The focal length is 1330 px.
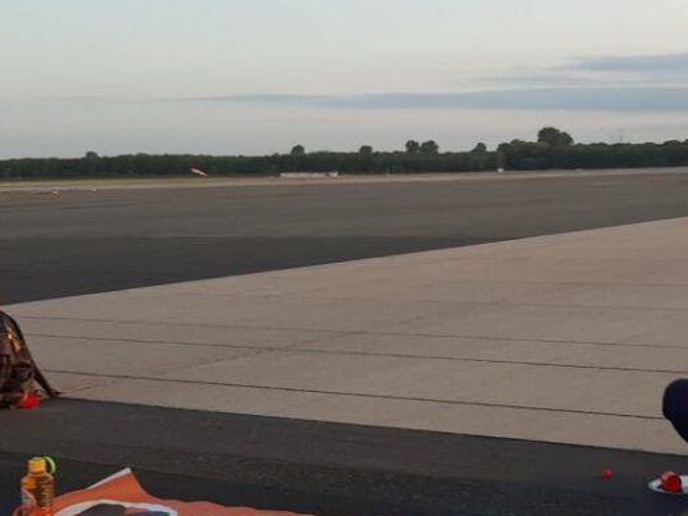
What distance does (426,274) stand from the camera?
15021mm

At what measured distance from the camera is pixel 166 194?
1969 inches

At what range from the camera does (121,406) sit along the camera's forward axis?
25.7ft

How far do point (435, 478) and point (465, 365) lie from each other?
301 cm

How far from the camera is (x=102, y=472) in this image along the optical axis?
20.3ft

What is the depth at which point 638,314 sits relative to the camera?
11.1 m

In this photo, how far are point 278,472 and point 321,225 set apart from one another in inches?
781

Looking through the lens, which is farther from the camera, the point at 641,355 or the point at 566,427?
the point at 641,355

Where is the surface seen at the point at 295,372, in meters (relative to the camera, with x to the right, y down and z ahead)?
(-0.32, 0.76, 8.80)

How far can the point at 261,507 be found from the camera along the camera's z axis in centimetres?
551

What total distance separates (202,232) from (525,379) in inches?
656

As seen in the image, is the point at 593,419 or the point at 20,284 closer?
the point at 593,419

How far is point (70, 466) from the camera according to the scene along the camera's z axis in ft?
20.7

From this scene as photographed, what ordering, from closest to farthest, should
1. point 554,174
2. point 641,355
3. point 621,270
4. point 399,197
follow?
point 641,355 → point 621,270 → point 399,197 → point 554,174

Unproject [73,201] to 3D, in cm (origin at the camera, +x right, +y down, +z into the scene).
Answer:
(-880, -183, 4392)

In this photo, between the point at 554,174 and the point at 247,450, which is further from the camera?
the point at 554,174

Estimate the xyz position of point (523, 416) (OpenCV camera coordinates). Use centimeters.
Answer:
(97, 86, 719)

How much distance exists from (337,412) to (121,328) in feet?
13.8

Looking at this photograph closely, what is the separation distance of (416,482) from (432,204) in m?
29.8

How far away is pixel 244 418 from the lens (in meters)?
7.37

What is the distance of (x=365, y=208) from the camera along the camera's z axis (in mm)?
34018

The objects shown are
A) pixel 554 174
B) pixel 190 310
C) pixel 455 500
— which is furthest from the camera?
pixel 554 174

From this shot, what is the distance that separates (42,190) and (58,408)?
54.5m
